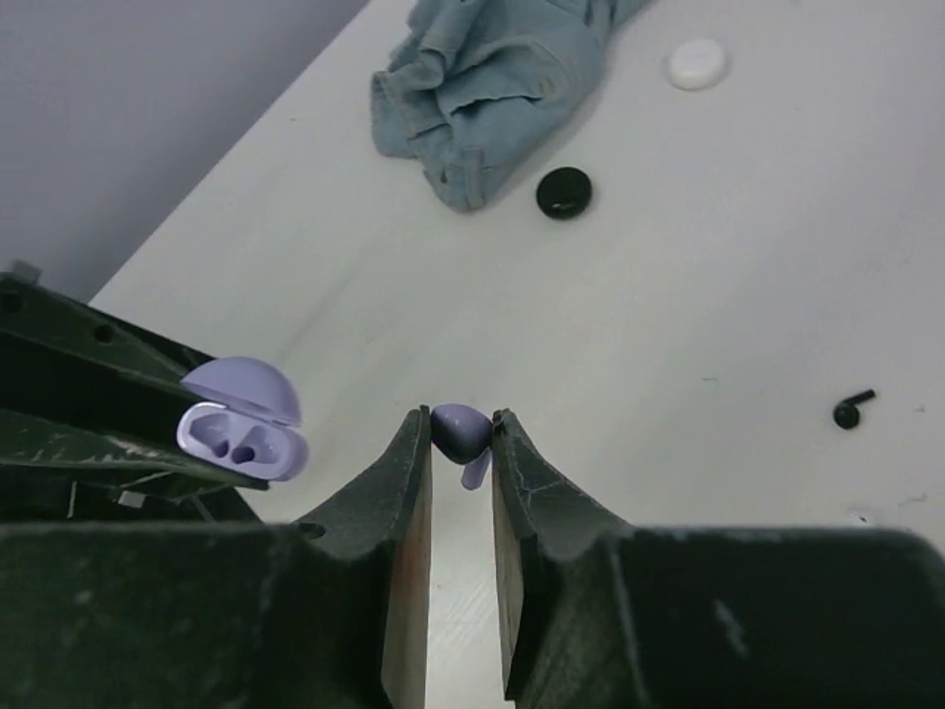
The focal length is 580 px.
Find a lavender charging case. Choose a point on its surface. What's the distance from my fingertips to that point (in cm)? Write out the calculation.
Where the fingertips would meet: at (465, 421), depth ~ 14.9 cm
Lavender charging case: at (241, 432), depth ~ 21.0 cm
Ahead = object depth - fingertip depth = 21.0 - 14.9 = 6.1 cm
Right of the fingertips ~ -8.3 cm
Down from the fingertips ~ 1.1 cm
Straight-line distance = sqrt(ahead**2 + right**2 + down**2) = sqrt(6.1**2 + (-8.3)**2 + 1.1**2) = 10.4 cm
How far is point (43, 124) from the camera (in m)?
0.590
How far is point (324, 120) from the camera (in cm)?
65.3
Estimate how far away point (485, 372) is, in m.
0.468
